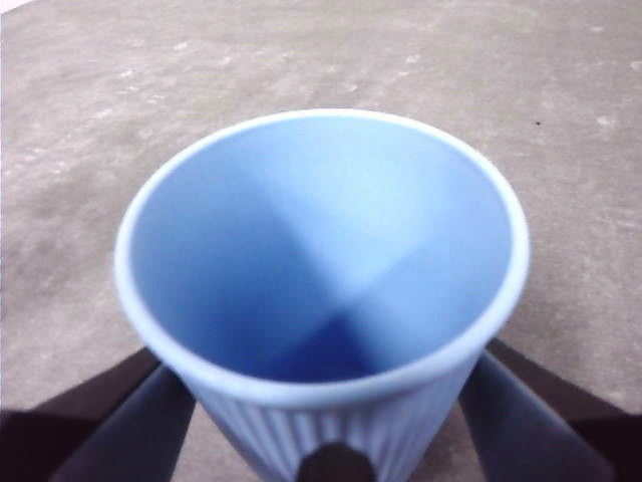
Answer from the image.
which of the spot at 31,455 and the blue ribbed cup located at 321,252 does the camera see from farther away The blue ribbed cup located at 321,252.
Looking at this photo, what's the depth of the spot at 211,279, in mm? 112 millimetres.
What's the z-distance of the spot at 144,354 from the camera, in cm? 10.2 centimetres.
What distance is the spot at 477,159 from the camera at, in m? 0.091 metres.
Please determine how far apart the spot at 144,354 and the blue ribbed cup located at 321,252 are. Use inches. 2.1 inches.
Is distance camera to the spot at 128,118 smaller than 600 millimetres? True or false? True.
